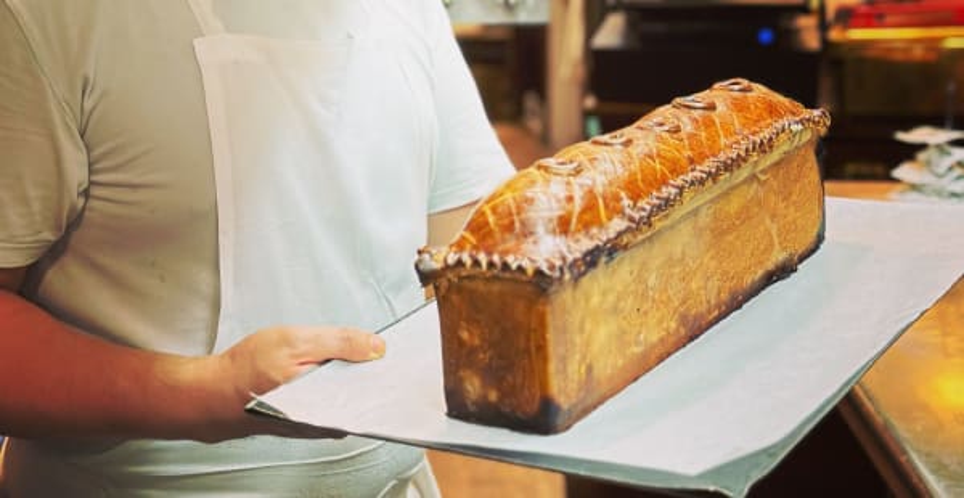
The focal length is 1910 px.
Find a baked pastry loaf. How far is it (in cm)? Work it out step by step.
Location: (622, 253)
Edges: (445, 375), (828, 114)
Apparent span = sqrt((828 - 445)^2 + (375 - 114)^2) = 463 px
True span ≈ 29.0 cm
Depth = focal length * true span / apparent span = 1910 * 29.0 / 463 = 119.6 cm
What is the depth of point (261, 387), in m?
1.172
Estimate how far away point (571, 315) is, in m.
1.143
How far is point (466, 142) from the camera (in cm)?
145.2
